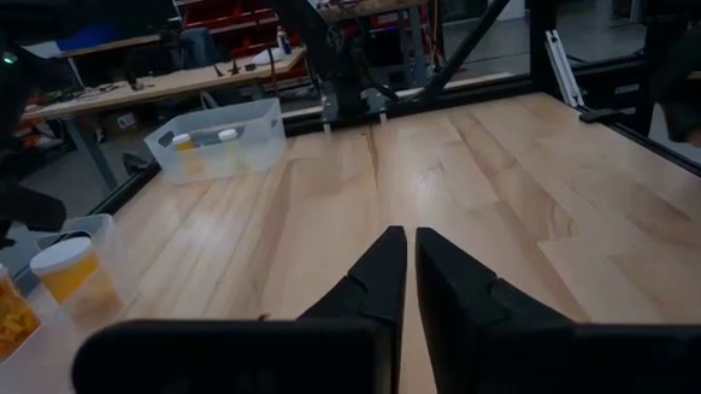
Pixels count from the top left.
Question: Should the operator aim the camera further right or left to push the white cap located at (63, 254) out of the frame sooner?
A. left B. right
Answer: B

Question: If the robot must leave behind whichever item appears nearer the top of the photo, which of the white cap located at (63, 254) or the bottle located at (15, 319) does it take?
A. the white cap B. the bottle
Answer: B

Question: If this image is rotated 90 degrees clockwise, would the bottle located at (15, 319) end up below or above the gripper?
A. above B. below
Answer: A

